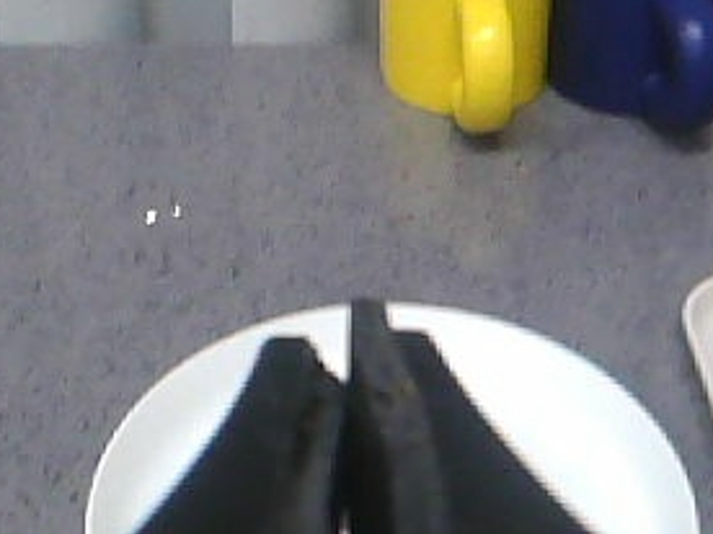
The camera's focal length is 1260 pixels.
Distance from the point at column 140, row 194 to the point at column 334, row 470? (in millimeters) ~492 millimetres.
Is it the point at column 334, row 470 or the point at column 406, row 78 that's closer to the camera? The point at column 334, row 470.
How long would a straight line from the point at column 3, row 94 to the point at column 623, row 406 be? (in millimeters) ~392 millimetres.
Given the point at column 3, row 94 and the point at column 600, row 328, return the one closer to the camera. The point at column 600, row 328.
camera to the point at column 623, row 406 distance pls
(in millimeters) ~431 millimetres.
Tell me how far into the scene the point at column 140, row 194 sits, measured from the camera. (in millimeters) ~584 millimetres.
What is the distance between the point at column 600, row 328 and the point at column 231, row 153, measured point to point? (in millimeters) ~210 millimetres.
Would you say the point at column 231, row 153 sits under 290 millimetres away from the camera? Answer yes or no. No.
